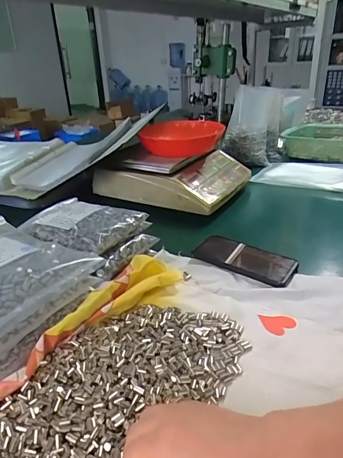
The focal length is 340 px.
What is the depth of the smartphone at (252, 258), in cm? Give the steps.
Edges: (198, 245), (293, 276)
Real size parallel to the image plane ≈ 16.4 cm
Apparent size = √((293 - 198)² + (276 - 245)²) = 100 px
Depth = focal length × real size / apparent size = 340 × 16.4 / 100 = 55.8 cm
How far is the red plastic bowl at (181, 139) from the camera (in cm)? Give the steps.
Edges: (138, 133), (224, 133)
Real size parallel to the image plane ≈ 21.0 cm
Apparent size = 224 - 138 = 86 px
Depth = focal length × real size / apparent size = 340 × 21.0 / 86 = 83.0 cm
